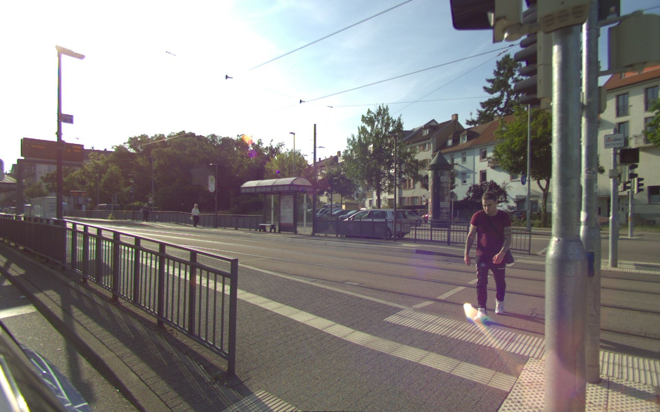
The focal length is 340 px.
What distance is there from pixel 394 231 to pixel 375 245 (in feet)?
9.14

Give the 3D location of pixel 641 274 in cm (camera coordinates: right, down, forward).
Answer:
(703, 151, 761)

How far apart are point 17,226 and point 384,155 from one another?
4671 cm

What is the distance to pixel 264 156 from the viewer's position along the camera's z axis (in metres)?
56.1

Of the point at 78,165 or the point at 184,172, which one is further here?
the point at 184,172

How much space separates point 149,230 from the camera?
80.0 ft

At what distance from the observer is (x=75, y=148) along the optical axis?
39.1 ft

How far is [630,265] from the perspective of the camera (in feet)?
29.3

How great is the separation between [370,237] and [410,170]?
37.3 m

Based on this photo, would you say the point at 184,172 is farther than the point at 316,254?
Yes

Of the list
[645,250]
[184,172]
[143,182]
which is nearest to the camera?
[645,250]

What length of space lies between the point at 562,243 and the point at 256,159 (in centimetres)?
5877

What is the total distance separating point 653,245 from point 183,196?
159 ft

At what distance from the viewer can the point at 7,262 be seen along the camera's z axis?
8247 millimetres

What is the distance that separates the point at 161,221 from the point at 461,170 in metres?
39.6

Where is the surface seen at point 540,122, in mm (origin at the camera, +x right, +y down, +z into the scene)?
(17730, -6599, 28258)

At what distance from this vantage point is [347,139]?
5257 centimetres

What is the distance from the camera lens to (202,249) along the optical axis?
12897mm

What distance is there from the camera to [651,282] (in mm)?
6890

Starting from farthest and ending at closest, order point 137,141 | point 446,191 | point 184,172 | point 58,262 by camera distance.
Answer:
point 137,141 → point 184,172 → point 446,191 → point 58,262

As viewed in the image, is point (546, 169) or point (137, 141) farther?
point (137, 141)

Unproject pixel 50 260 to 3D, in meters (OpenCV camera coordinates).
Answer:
(-5.69, 1.13, 7.11)

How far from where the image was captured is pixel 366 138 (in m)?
49.5
